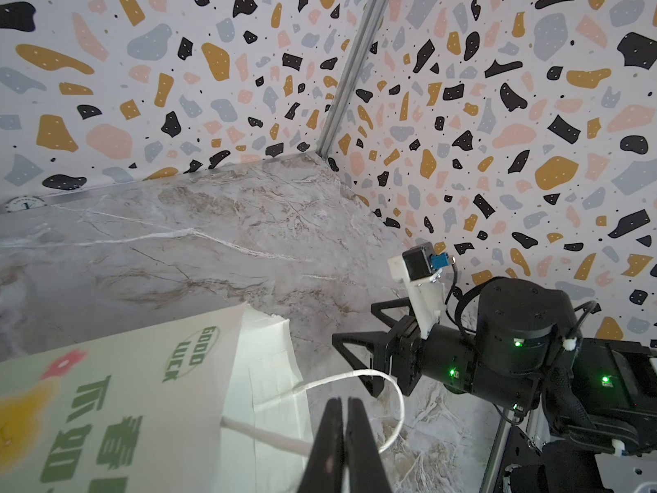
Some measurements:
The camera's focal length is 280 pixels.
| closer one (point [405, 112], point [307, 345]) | Point [307, 345] |
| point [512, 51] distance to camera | 50.4 cm |
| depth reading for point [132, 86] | 44.0 cm |
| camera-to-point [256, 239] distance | 52.7 cm |
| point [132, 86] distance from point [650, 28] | 77.2 cm |
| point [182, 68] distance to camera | 46.6 cm |
